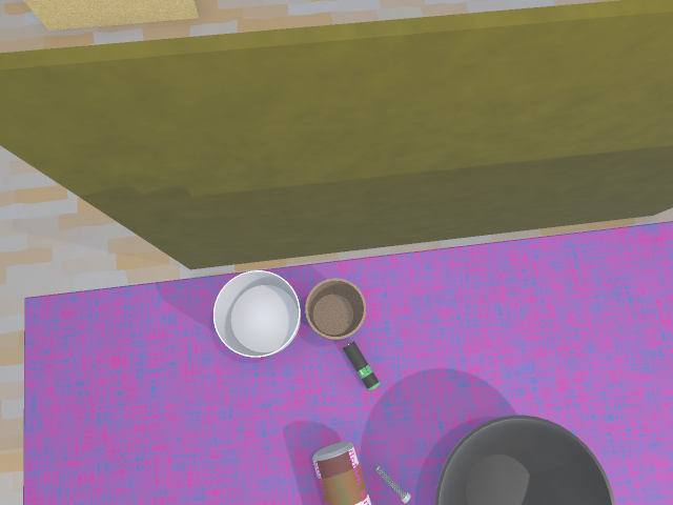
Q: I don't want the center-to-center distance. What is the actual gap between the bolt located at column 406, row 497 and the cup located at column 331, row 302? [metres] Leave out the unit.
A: 0.168
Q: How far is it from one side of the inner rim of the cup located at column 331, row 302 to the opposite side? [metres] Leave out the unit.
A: 0.066
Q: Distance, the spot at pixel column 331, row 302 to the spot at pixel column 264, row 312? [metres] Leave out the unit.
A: 0.093
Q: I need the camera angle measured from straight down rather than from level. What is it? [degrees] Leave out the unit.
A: 12
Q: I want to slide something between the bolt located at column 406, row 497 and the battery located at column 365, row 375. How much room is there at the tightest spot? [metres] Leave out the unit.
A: 0.093
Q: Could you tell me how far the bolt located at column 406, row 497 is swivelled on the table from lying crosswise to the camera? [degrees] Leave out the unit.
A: 45
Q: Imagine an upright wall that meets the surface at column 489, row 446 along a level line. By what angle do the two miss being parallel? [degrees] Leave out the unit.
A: 43
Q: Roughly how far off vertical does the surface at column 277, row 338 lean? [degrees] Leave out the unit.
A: 90
